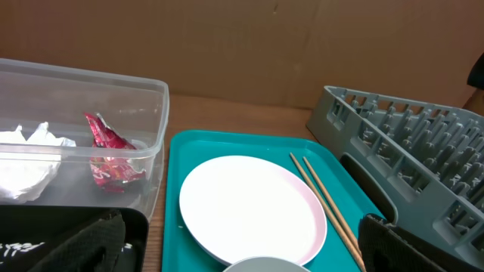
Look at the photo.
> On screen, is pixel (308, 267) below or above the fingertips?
Below
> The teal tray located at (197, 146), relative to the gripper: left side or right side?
Left
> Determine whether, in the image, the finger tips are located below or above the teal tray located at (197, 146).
Below
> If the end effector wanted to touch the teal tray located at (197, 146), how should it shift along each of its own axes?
Left: 7.7 cm, down: 12.8 cm, forward: 30.1 cm
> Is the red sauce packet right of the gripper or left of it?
Left
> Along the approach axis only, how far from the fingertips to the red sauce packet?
Approx. 11.5 cm
